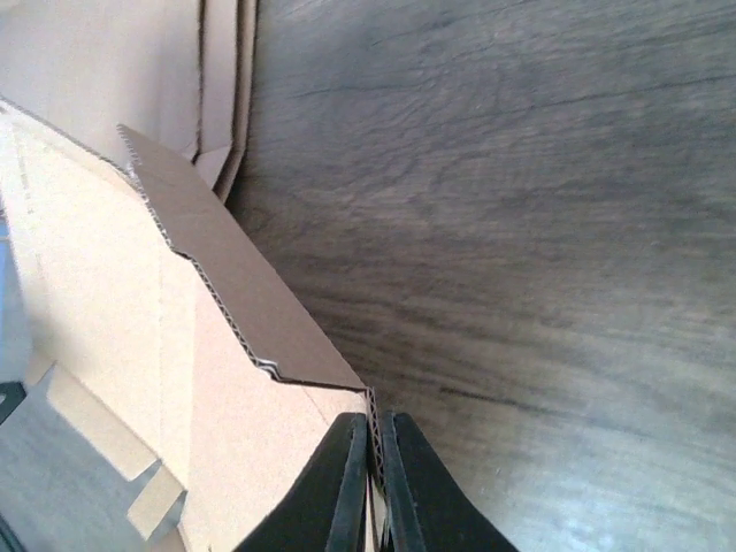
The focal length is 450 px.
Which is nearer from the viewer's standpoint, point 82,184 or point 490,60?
point 490,60

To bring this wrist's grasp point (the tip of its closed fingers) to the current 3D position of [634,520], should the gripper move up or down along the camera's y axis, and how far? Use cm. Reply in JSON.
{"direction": "down", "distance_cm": 4.4}

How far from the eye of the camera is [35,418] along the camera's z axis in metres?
0.519

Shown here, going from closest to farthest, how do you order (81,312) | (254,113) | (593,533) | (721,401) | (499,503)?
(721,401), (593,533), (499,503), (254,113), (81,312)

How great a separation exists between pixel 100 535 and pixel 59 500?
10.7cm

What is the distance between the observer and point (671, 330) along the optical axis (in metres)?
0.138

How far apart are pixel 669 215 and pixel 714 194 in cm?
1.2

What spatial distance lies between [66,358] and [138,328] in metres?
0.123

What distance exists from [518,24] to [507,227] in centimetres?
7.8

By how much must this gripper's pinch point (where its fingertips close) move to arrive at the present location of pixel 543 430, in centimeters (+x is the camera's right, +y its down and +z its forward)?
(6.3, 2.1, 6.6)

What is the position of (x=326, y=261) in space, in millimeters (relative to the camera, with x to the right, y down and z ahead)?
(-20, -7, 232)

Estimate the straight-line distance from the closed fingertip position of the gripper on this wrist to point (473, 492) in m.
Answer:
0.105

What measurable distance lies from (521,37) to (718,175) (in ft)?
0.281

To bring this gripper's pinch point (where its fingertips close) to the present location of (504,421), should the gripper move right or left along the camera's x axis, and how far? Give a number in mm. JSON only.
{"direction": "right", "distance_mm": 51}

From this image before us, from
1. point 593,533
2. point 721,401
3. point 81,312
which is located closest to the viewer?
point 721,401

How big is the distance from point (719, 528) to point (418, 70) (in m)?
0.196

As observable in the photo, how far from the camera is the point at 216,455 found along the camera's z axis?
24.8 centimetres

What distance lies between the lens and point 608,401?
0.486 ft

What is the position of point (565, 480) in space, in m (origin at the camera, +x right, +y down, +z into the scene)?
(0.070, 0.071, 0.156)

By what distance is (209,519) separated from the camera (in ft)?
0.878

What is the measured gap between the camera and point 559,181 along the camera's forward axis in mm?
160

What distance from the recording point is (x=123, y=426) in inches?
12.65

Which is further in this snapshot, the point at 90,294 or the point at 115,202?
the point at 90,294

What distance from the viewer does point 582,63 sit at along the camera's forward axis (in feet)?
0.514

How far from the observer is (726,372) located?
0.424 ft

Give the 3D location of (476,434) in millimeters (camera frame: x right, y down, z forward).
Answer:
(44, 63, 177)
